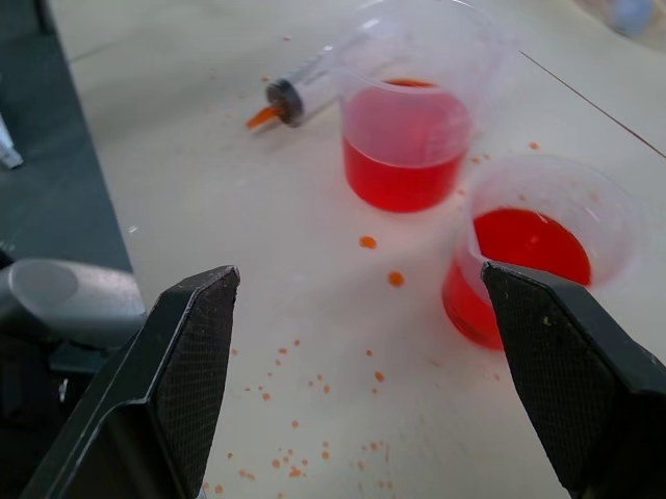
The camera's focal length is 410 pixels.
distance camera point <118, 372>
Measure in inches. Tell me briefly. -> Point <118, 372> sits about 2.4 inches away.
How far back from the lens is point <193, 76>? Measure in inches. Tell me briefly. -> 14.8 inches, roughly.
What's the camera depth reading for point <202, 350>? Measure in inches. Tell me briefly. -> Its depth is about 3.0 inches.
